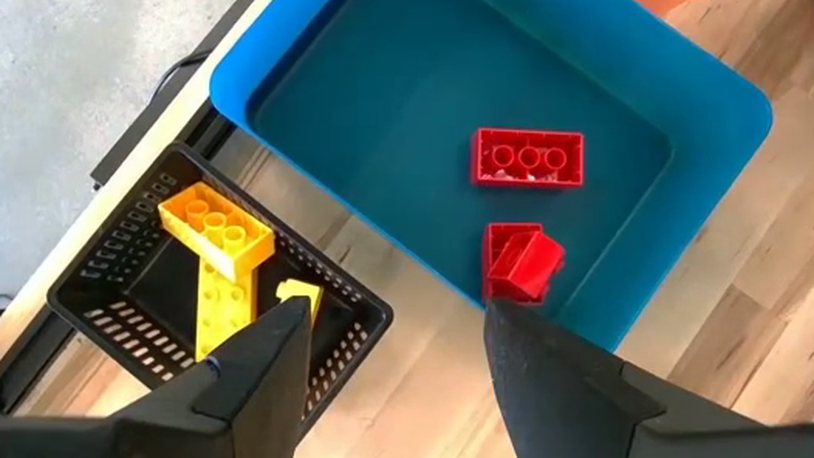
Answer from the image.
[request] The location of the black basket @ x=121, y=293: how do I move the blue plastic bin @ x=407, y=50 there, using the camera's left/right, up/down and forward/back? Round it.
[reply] left: 18 cm, down: 16 cm, back: 2 cm
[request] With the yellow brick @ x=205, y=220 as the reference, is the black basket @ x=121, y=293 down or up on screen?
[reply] down
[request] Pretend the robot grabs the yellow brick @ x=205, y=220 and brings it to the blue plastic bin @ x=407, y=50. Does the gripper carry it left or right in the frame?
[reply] right
